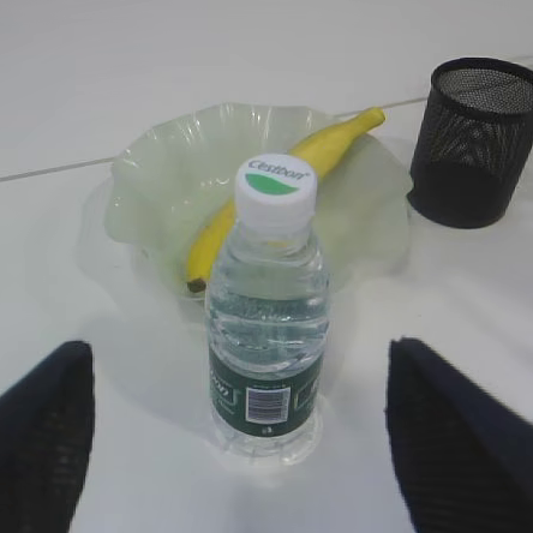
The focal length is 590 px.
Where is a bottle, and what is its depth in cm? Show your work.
Location: (268, 287)
Opposite edges: (205, 309), (327, 309)
Apparent size = 327 - 205 = 122 px
Physical size ~ 5.4 cm
Distance = focal length * physical size / apparent size = 590 * 5.4 / 122 = 26.1 cm
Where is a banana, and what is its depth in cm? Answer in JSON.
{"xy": [327, 145], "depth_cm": 44.7}
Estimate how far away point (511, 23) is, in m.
0.725
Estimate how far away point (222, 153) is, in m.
0.491
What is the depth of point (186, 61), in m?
0.662
